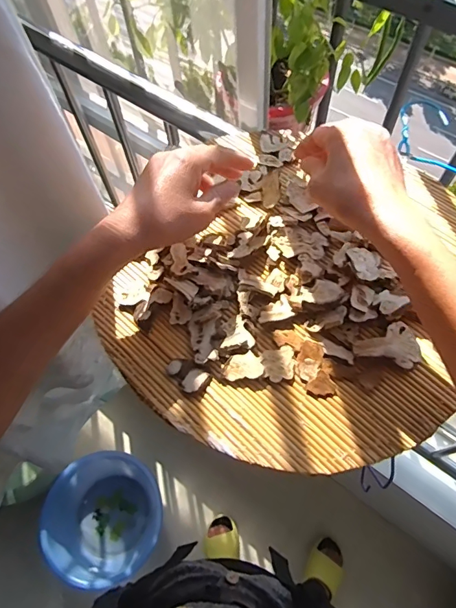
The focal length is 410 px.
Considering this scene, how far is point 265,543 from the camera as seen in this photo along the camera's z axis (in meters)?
1.354

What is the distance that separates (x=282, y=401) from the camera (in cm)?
33.7

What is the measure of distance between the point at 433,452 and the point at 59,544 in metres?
1.129

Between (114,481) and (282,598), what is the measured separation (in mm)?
1173

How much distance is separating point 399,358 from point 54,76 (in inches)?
28.29

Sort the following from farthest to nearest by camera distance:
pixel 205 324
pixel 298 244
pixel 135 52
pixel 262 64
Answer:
1. pixel 135 52
2. pixel 262 64
3. pixel 298 244
4. pixel 205 324

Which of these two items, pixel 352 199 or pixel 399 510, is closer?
pixel 352 199

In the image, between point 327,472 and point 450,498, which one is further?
point 450,498

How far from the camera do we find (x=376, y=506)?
1.648 meters

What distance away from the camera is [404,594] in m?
1.432

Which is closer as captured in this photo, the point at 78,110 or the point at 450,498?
the point at 78,110

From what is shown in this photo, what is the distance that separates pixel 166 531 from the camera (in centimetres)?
139.2

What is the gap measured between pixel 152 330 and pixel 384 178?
0.226 metres

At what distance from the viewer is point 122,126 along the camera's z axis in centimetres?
70.0

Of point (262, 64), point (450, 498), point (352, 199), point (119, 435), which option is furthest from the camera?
point (119, 435)

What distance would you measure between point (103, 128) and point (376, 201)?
0.744 meters

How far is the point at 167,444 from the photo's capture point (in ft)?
5.039

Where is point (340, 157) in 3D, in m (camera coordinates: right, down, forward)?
(0.084, -0.109, 0.308)

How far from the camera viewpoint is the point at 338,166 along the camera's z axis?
30.9 cm

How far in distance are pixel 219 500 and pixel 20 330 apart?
1.339 m

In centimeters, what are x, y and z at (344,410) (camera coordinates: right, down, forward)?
(9.3, 8.6, 33.2)

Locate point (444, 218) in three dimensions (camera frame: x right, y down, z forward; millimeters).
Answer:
(221, -88, 423)

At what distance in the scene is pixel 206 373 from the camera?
1.129 feet
